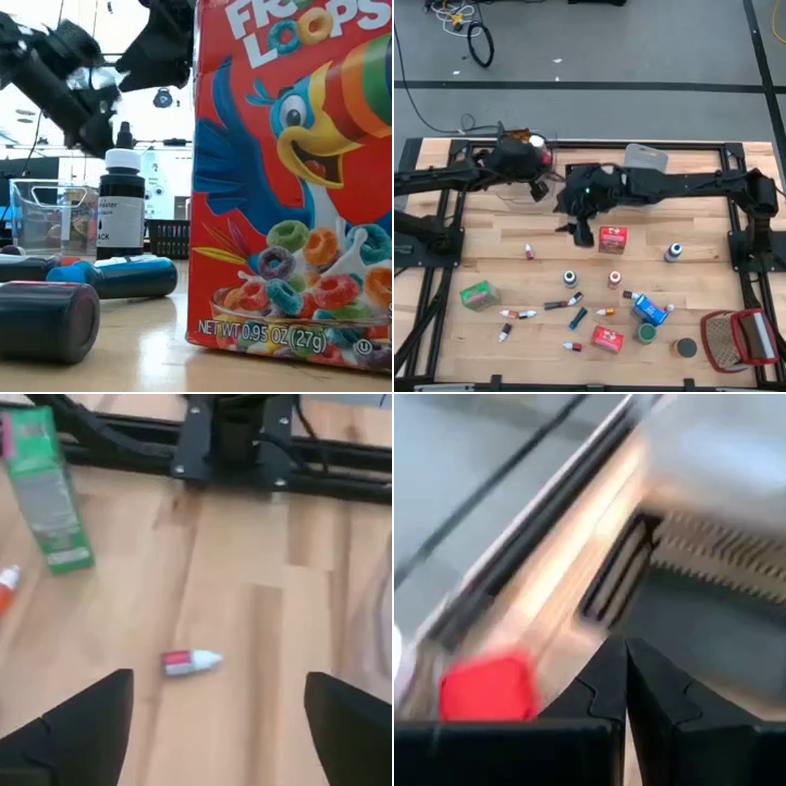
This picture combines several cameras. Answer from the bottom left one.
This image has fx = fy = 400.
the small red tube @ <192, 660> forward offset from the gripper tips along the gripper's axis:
8 in
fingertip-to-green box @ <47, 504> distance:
10 in
